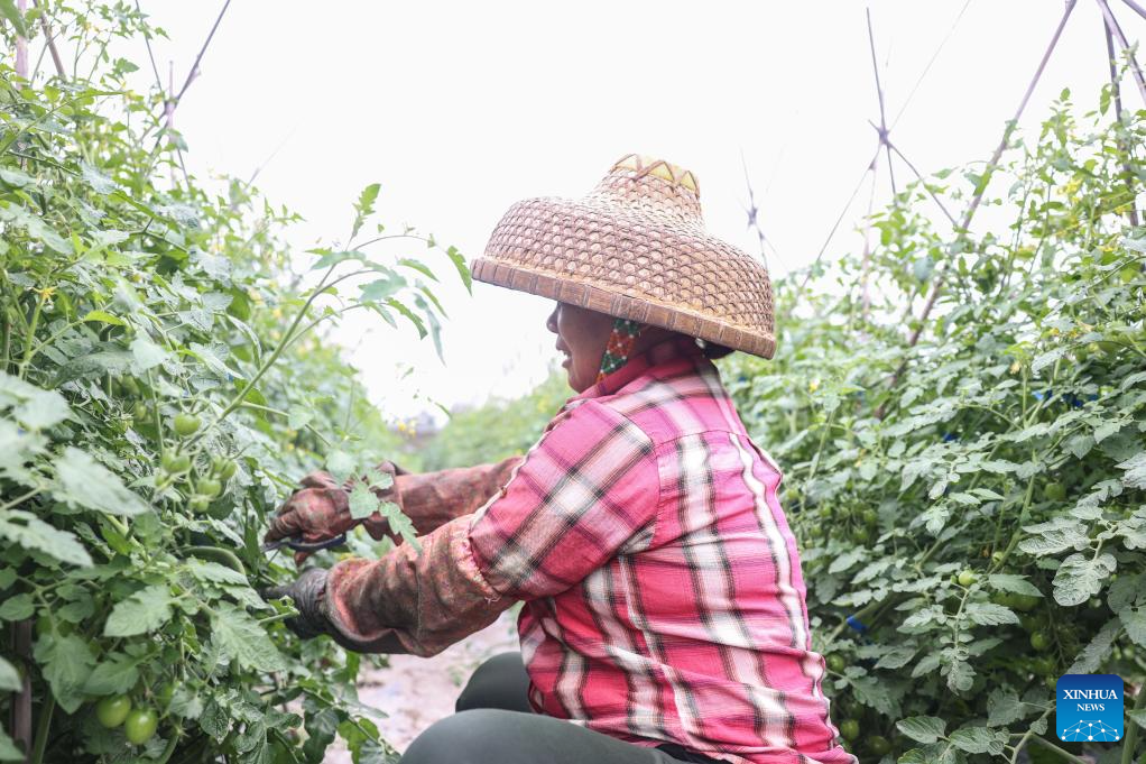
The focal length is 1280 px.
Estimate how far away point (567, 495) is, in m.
1.599
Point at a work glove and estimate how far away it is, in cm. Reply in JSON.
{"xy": [321, 512], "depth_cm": 180.1}
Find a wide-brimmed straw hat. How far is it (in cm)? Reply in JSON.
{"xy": [635, 257], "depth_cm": 169.6}
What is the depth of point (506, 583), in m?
1.612
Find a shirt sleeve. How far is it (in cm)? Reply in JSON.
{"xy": [569, 506], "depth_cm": 159.4}
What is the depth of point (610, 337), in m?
1.778
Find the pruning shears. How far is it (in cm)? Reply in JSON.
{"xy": [305, 545], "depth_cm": 182.6}
